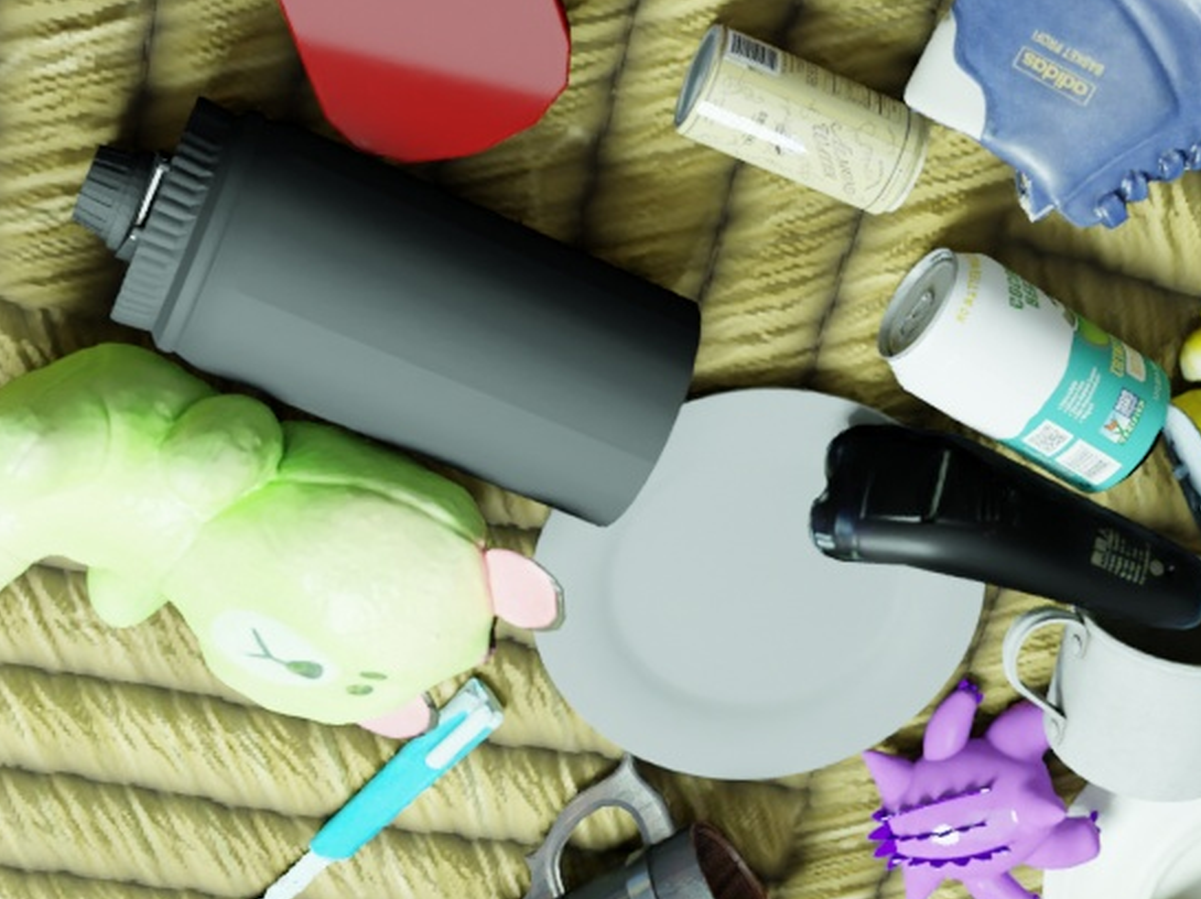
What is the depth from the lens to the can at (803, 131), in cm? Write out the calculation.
Edge pixels: (686, 75), (920, 172)
Physical size across the view ≈ 8.6 cm
Size in the image = √((920 − 686)² + (172 − 75)²) = 253 px
Focal length ≈ 2020 px
Depth = focal length × physical size / size in the image = 2020 × 8.6 / 253 = 68.7 cm
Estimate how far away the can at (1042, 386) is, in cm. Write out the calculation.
Edge pixels: (894, 290), (1152, 447)
Physical size across the view ≈ 10.9 cm
Size in the image = √((1152 − 894)² + (447 − 290)²) = 302 px
Depth = focal length × physical size / size in the image = 2020 × 10.9 / 302 = 72.9 cm
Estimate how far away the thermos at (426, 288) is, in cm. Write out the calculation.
Edge pixels: (85, 177), (672, 427)
Physical size across the view ≈ 21.3 cm
Size in the image = √((672 − 85)² + (427 − 177)²) = 638 px
Depth = focal length × physical size / size in the image = 2020 × 21.3 / 638 = 67.4 cm
